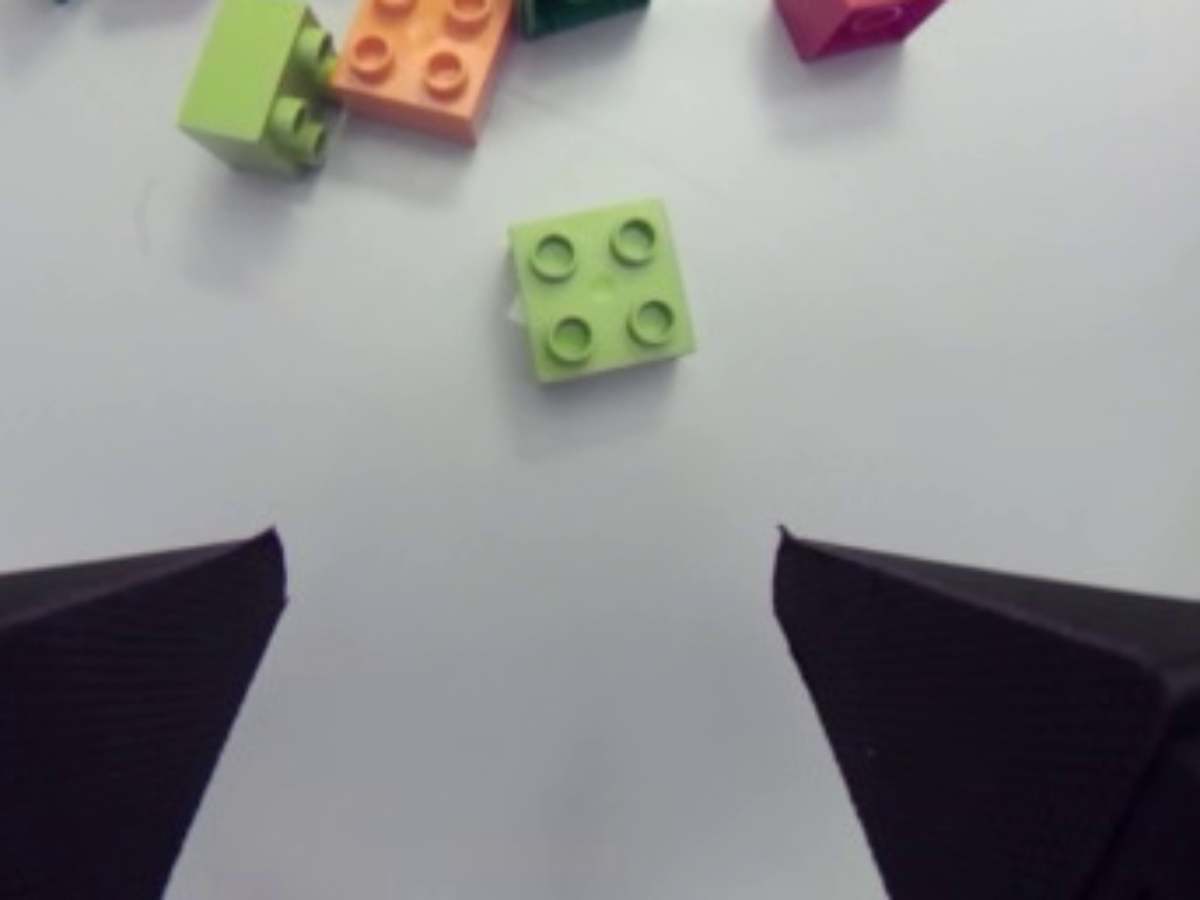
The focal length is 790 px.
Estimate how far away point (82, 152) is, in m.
0.175
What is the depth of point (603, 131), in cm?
17.4
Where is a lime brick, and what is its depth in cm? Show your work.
Pixel: (596, 292)
Edge pixels: (515, 307), (680, 274)
Size in the image = √((680 − 515)² + (307 − 274)²) = 168 px
Actual size ≈ 3.3 cm
Depth = focal length × actual size / size in the image = 790 × 3.3 / 168 = 15.5 cm
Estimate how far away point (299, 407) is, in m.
0.171
